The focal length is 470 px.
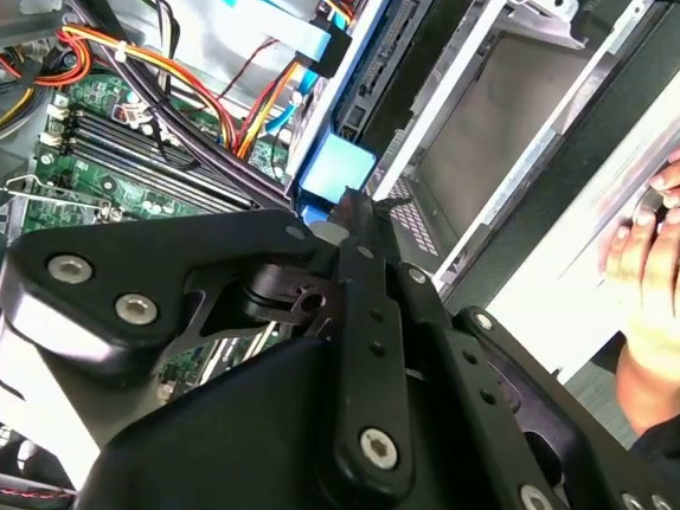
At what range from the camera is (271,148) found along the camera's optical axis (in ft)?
1.080

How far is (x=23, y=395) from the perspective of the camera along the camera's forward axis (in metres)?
0.075

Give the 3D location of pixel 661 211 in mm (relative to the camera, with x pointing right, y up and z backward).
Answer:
(254, 35, -375)

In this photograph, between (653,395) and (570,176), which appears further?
(653,395)

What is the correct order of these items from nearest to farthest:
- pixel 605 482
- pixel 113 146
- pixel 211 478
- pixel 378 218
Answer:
pixel 211 478
pixel 605 482
pixel 378 218
pixel 113 146

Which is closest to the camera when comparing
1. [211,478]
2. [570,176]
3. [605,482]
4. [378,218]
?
[211,478]

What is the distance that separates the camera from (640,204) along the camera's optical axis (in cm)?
39.1

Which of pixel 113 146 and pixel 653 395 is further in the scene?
pixel 653 395

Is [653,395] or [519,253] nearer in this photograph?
[519,253]

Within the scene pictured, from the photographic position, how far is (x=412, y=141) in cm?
19.2

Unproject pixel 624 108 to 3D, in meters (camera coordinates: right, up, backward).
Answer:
(0.103, 0.053, -0.171)

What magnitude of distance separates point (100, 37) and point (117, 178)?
138mm

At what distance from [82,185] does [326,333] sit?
1.004 ft

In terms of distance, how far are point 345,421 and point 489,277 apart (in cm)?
15.5

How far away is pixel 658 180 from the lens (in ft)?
1.241

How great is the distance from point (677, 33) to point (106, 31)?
230 millimetres

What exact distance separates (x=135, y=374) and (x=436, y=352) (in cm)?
5.6

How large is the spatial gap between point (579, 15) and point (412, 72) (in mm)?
60

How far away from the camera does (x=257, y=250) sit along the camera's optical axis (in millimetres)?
100

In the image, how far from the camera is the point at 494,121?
26.6cm

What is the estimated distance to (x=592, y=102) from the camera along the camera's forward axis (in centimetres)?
17.1

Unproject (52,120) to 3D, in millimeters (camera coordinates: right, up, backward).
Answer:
(-185, 87, -293)

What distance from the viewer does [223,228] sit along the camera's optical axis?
0.101 meters
